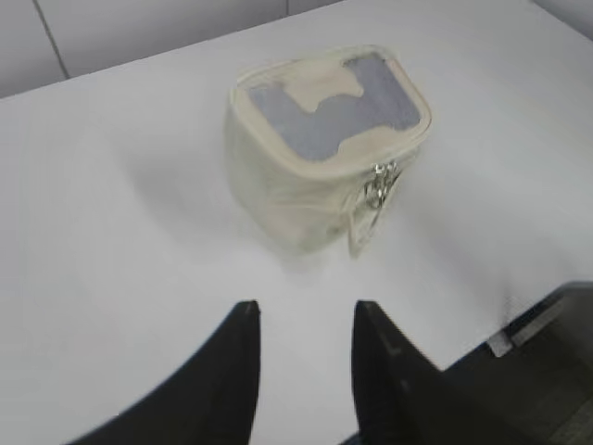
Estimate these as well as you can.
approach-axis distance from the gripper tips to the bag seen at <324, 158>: 310 mm.
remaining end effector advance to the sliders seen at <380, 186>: 343 mm.
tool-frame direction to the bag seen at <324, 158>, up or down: Down.
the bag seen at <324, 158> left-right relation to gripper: Right.
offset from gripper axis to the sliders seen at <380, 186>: Right 81 mm, then down 72 mm.
